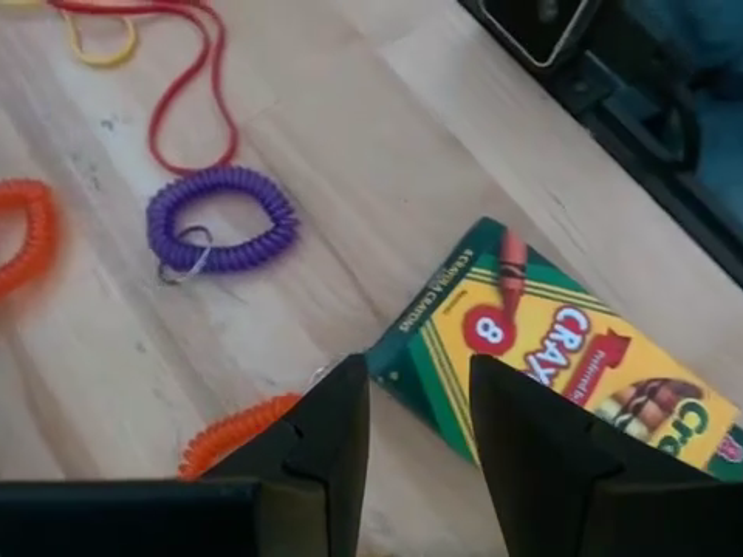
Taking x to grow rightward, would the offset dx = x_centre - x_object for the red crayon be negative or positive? Negative
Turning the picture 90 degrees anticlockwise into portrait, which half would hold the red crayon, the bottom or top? Top
